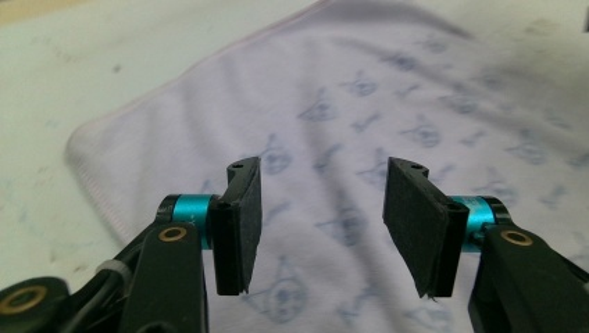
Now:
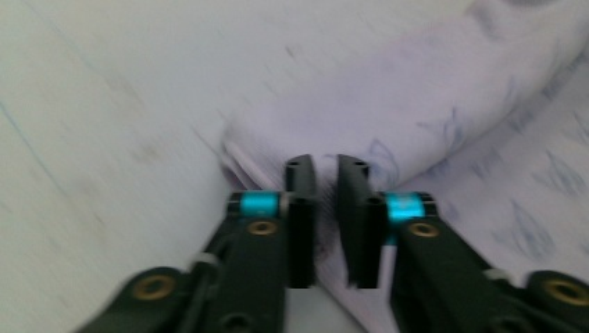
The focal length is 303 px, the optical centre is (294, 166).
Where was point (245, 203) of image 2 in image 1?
on the gripper
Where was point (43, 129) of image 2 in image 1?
out of view
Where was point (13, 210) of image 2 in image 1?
out of view
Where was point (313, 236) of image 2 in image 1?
on the gripper
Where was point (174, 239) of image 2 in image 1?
out of view
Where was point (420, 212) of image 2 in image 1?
on the gripper
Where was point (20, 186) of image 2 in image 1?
out of view
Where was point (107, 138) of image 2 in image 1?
out of view
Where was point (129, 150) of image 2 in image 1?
out of view
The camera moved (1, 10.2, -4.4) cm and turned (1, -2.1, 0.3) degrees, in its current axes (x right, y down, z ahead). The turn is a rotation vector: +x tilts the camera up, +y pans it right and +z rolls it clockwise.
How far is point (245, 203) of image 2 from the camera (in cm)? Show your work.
Match in image 1: it moves with the camera, so can't triangulate
Depth ≈ 8.4 cm
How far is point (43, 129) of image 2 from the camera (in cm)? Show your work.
Match in image 1: out of view, so can't triangulate
Depth ≈ 16.6 cm
